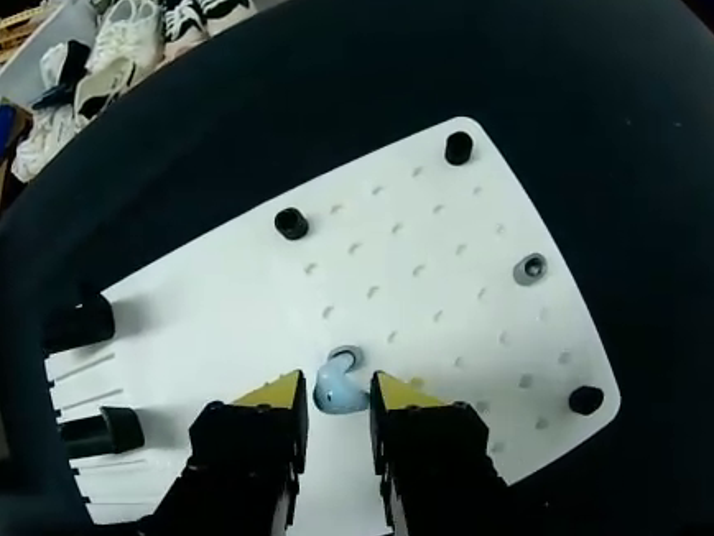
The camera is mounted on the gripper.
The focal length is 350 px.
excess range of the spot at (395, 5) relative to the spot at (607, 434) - 7.4 cm
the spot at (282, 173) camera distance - 16.7 cm
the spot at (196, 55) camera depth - 20.7 cm
